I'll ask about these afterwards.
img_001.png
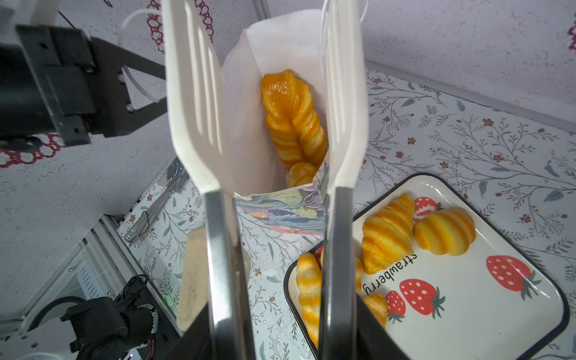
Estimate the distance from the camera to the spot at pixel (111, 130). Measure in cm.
16.5

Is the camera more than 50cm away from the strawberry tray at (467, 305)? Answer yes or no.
no

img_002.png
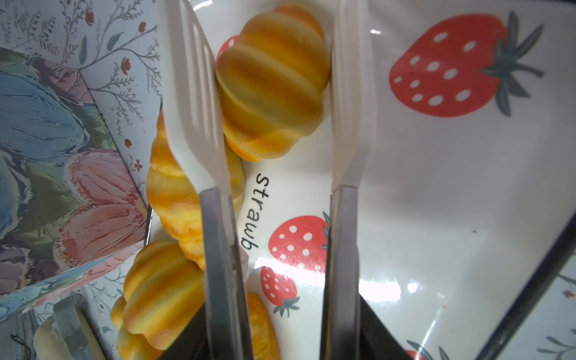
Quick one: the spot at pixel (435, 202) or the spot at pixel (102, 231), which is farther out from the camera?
spot at pixel (102, 231)

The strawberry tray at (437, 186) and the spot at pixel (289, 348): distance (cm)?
16.6

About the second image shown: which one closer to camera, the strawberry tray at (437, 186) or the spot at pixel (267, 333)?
strawberry tray at (437, 186)

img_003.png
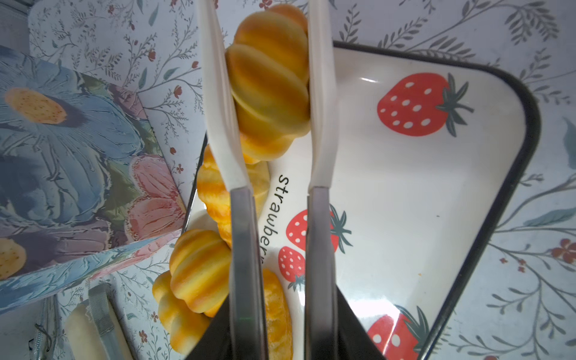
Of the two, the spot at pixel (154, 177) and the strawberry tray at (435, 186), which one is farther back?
spot at pixel (154, 177)

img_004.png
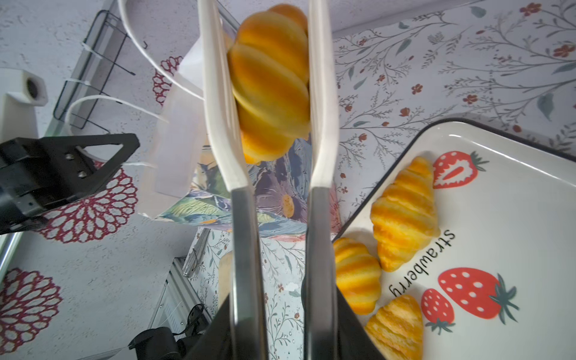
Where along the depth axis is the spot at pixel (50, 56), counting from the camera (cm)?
41.7

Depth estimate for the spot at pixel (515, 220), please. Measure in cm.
22.1

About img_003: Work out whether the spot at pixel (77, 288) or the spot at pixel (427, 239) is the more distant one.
spot at pixel (77, 288)

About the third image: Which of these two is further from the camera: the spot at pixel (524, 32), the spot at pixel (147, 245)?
spot at pixel (147, 245)

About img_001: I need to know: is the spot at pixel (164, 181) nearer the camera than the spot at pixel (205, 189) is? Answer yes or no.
no

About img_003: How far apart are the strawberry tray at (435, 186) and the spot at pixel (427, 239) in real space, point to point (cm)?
4.0

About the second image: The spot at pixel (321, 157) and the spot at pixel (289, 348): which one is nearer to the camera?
spot at pixel (321, 157)

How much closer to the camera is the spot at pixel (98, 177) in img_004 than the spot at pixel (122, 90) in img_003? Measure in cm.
4.9

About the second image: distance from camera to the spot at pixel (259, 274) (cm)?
17.3

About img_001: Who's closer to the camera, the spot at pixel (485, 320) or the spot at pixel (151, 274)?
spot at pixel (485, 320)

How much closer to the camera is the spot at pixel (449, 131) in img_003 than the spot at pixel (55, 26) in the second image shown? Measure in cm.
8.8

